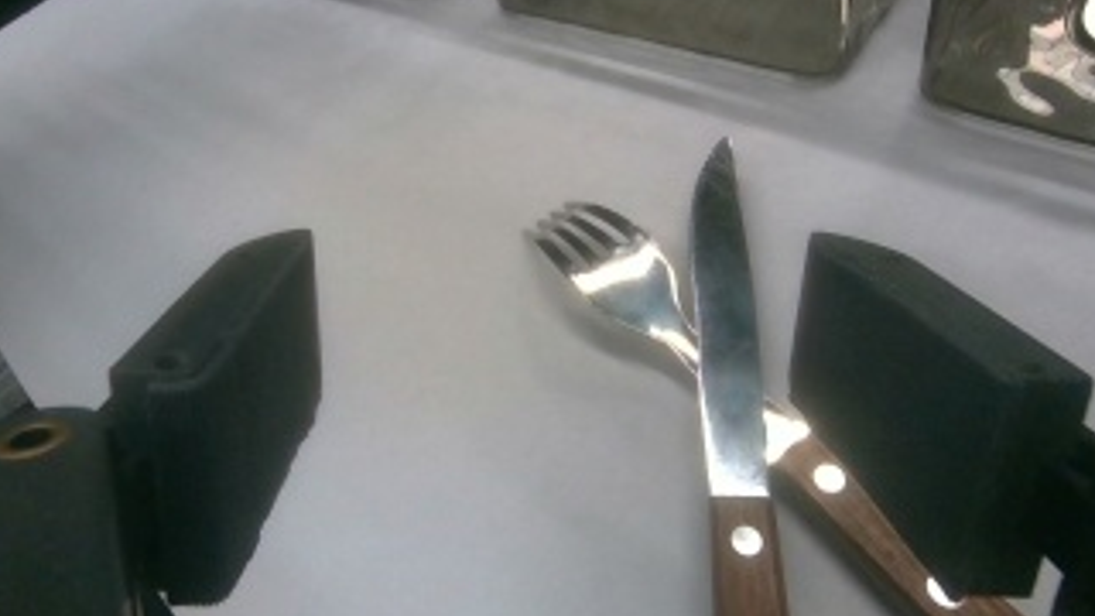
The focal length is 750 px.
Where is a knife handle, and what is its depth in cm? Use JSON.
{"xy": [747, 586], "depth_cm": 14.4}
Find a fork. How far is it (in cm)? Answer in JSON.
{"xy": [597, 248], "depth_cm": 20.8}
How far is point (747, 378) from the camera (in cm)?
17.4
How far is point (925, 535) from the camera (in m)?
0.076
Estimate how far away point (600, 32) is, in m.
0.293
